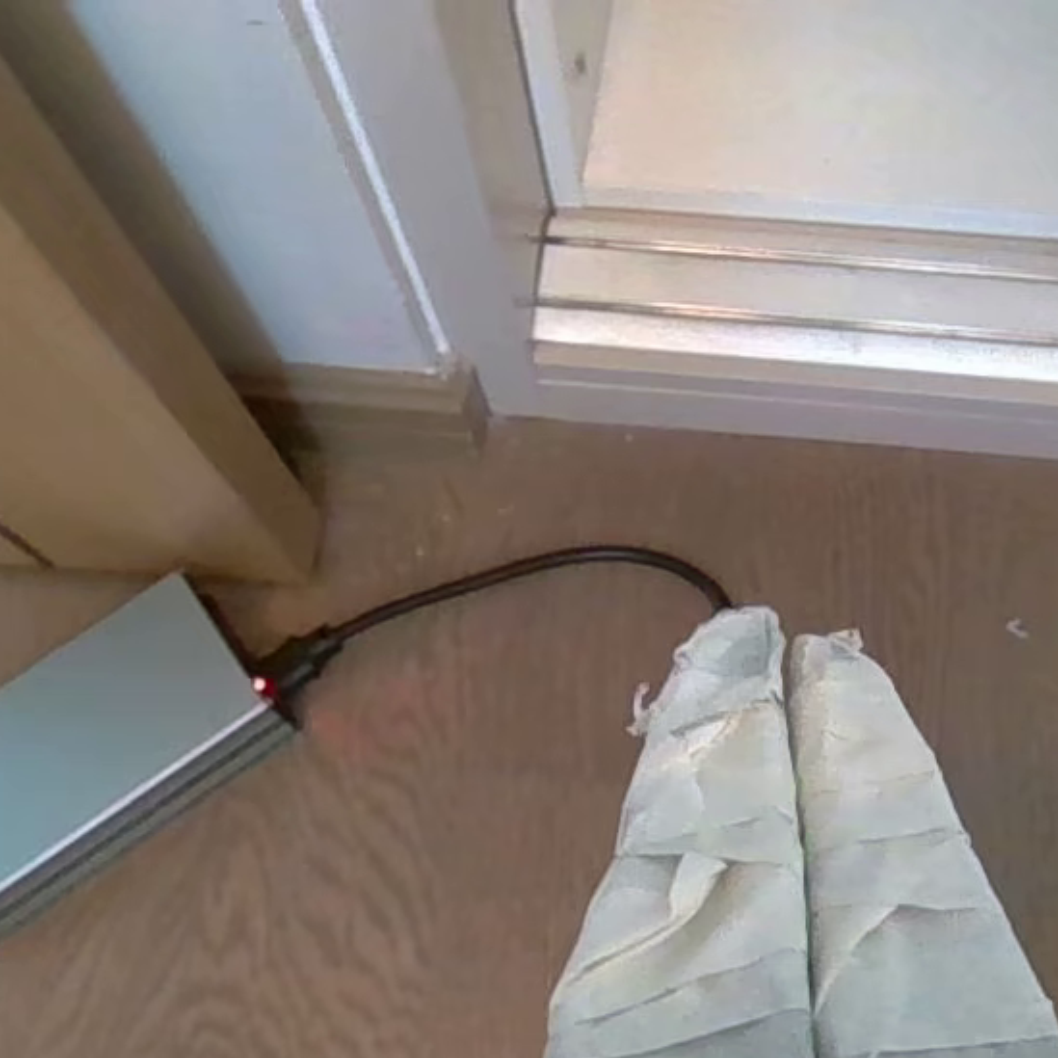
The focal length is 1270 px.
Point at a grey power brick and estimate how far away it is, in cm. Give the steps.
Position in the image: (62, 760)
Endpoints: (6, 684), (117, 853)
Apparent size = √((117 − 6)² + (853 − 684)²) = 202 px
Physical size ≈ 10.9 cm
Depth = focal length × physical size ÷ apparent size = 1270 × 10.9 ÷ 202 = 68.5 cm
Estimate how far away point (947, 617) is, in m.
0.725
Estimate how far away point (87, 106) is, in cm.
52.5
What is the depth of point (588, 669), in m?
0.724
